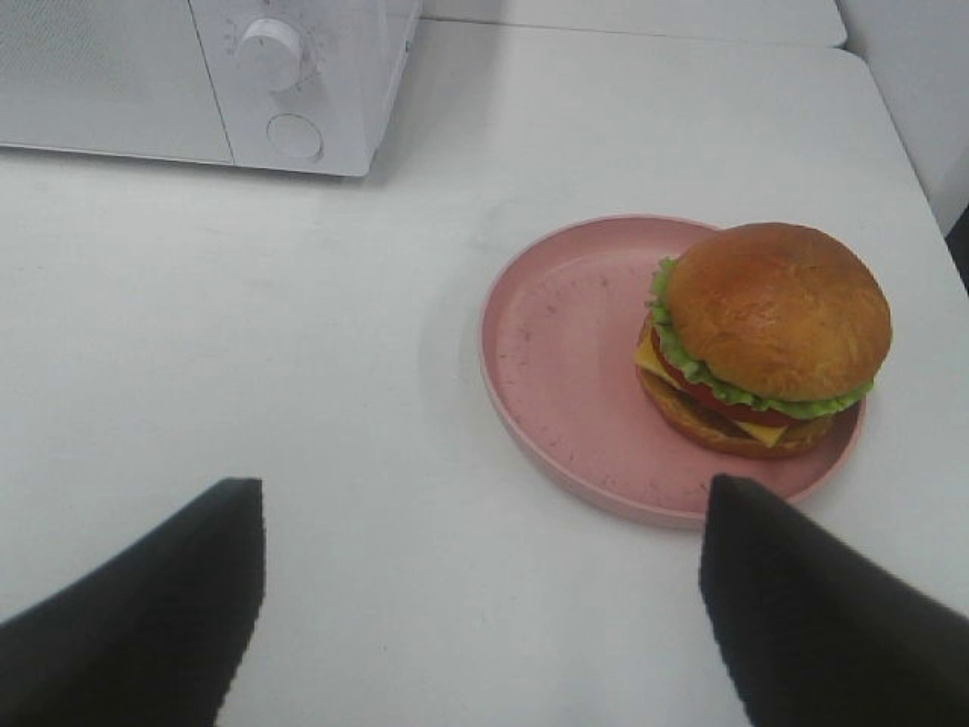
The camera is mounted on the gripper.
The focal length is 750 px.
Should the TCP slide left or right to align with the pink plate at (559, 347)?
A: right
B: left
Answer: A: right
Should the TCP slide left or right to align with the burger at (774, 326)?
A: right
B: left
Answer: A: right
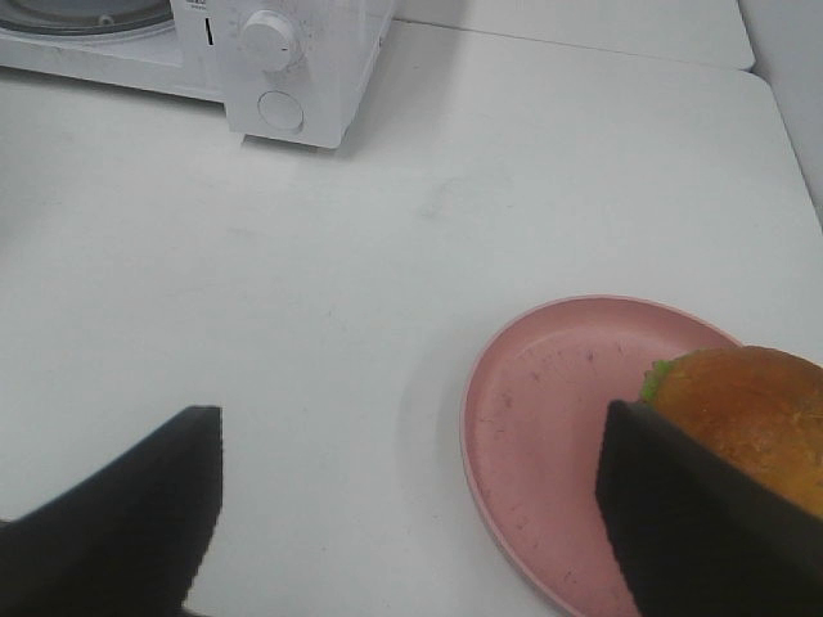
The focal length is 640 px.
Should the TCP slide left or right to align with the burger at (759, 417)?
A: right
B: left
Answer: A: right
